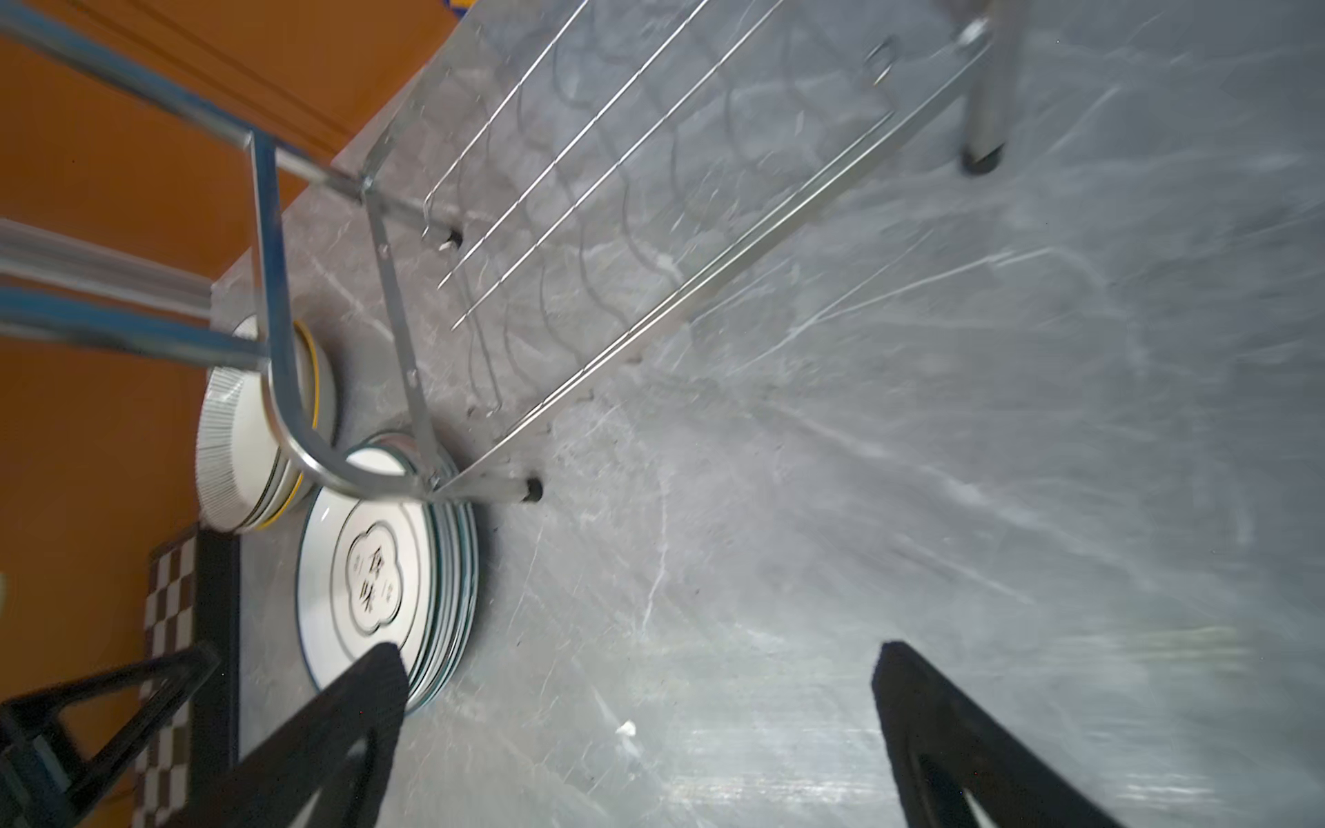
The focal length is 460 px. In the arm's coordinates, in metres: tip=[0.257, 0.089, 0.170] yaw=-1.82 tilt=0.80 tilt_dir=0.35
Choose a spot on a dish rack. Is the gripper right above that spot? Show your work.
Dish rack: pixel (609, 145)
Going straight down, the gripper lands at: (814, 566)
Offset right in the image ≈ -0.129 m
Offset up in the image ≈ 0.266 m
Image right, in the arm's axes = (cos(yaw), sin(yaw)) = (cos(-1.82), sin(-1.82)) = (-0.247, -0.969)
Image up, in the arm's axes = (-sin(yaw), cos(yaw)) = (0.969, -0.247)
Move = offset right · image right + offset up · image up = -0.129 · (-0.247, -0.969) + 0.266 · (0.969, -0.247) = (0.290, 0.059) m
New position = tip + move = (0.257, 0.089) + (0.290, 0.059) = (0.547, 0.148) m
Distance to move = √(0.290² + 0.059²) = 0.296 m
Lined up (within 0.02 m)? 0.296 ≥ 0.02, so no
